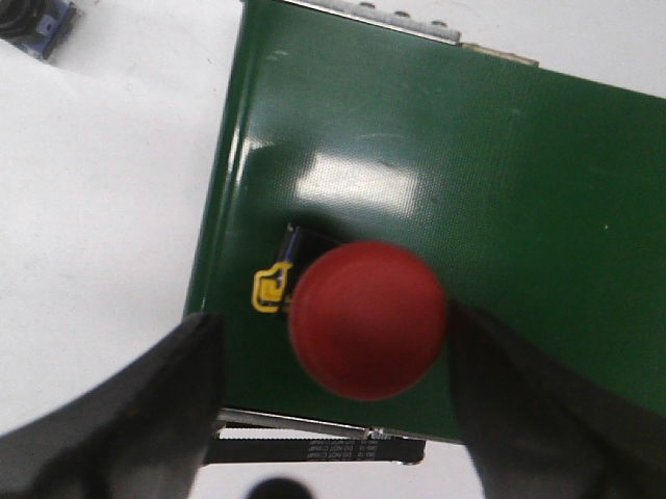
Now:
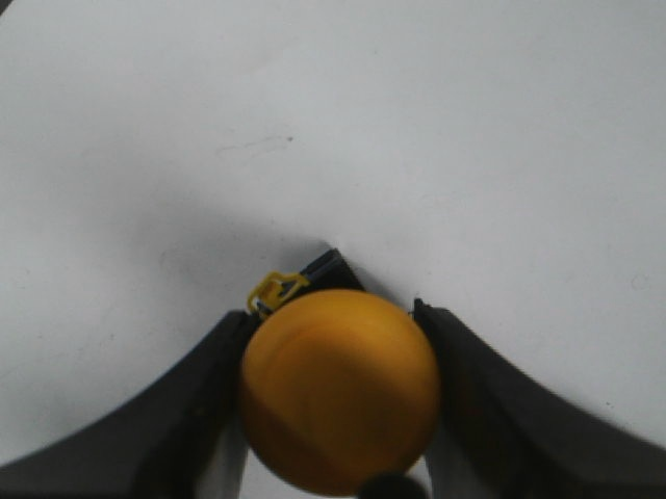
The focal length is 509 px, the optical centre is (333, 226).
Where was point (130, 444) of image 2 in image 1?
on the gripper
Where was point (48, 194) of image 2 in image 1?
out of view
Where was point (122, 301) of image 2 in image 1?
out of view
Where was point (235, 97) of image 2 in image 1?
out of view
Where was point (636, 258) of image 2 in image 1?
out of view
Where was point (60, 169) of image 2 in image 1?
out of view
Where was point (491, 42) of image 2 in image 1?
out of view
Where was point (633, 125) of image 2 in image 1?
out of view
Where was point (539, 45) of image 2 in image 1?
out of view
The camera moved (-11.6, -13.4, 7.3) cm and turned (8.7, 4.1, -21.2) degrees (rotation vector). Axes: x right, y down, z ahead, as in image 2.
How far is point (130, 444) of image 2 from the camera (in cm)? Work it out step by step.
Match in image 1: it moves with the camera, so can't triangulate
Depth by eye: about 6.7 cm
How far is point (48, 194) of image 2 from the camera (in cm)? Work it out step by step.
Match in image 1: out of view, so can't triangulate
Depth by eye: about 15.7 cm
